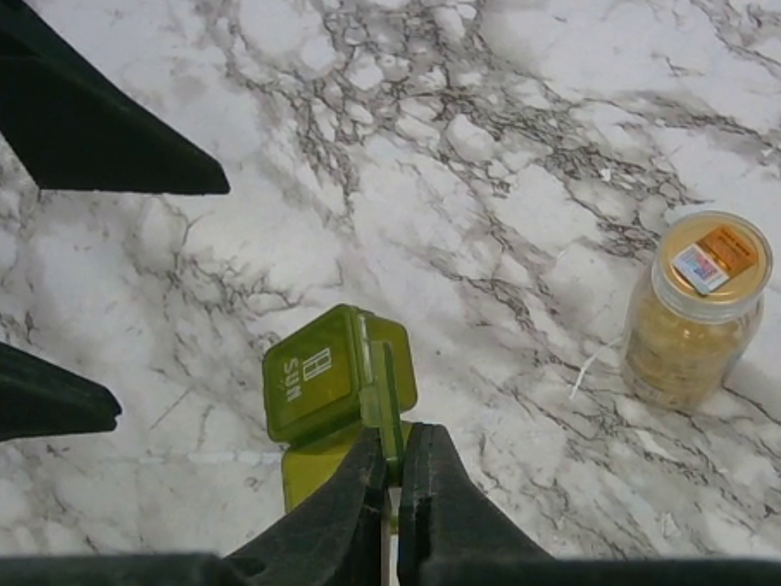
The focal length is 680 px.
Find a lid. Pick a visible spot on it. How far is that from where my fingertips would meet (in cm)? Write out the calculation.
Where the fingertips would meet: at (404, 434), depth ≈ 14.9 cm
Lid: at (733, 278), depth ≈ 23.4 cm
Ahead = object depth − fingertip depth = 23.4 − 14.9 = 8.5 cm
Right of the fingertips ≈ 11.0 cm
Down from the fingertips ≈ -4.4 cm
Total distance = √(ahead² + right² + down²) = √(8.5² + 11.0² + (-4.4)²) = 14.6 cm
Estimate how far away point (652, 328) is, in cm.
26.3
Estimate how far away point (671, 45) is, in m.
0.406
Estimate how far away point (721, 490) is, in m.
0.297
